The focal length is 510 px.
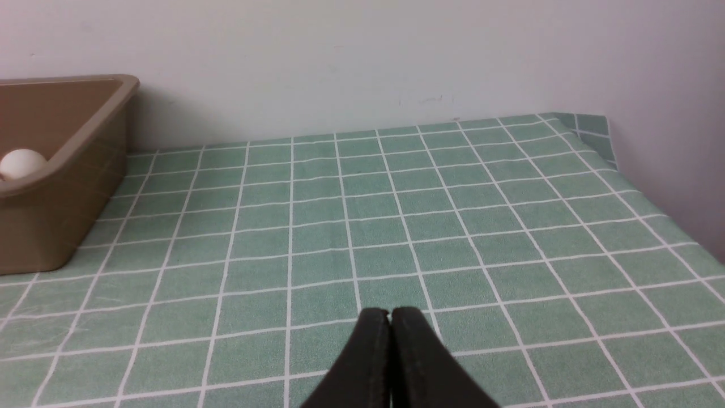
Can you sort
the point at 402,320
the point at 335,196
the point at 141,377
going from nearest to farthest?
1. the point at 402,320
2. the point at 141,377
3. the point at 335,196

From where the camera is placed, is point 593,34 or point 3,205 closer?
point 3,205

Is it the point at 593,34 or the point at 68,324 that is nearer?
the point at 68,324

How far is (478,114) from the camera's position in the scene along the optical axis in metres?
0.612

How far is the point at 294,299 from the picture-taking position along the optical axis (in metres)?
0.362

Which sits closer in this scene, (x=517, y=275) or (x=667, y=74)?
(x=517, y=275)

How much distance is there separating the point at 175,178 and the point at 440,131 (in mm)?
292

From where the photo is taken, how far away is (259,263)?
0.399 m

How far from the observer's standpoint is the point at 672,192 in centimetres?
72.1

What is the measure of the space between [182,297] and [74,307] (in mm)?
75

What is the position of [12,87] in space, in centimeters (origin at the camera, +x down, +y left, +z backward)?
(-11.9, 34.1, -48.6)

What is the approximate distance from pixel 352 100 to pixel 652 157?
1.342ft

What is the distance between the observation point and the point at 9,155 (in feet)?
1.550

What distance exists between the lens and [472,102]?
602 mm

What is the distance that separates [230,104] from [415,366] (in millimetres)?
522

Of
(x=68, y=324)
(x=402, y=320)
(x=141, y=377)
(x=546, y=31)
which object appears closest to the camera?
(x=402, y=320)

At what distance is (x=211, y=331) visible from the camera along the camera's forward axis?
13.40 inches

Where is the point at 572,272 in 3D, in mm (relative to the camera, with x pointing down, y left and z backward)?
(43, -144, -373)

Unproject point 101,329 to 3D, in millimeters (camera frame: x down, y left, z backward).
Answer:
(78, 182, -346)

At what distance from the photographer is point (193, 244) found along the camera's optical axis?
42.3cm

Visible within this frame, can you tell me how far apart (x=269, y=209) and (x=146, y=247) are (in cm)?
10.6

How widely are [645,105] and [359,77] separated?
1.175 ft

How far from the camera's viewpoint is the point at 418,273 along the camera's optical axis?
0.379 meters
